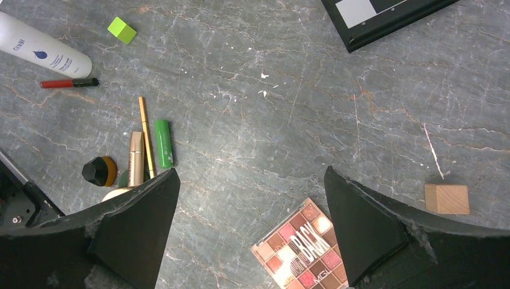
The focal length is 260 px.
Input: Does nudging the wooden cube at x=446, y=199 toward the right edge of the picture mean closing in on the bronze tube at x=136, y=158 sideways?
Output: no
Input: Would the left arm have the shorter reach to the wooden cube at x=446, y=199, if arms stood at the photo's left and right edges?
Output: no
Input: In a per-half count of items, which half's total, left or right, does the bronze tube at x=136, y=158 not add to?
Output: right
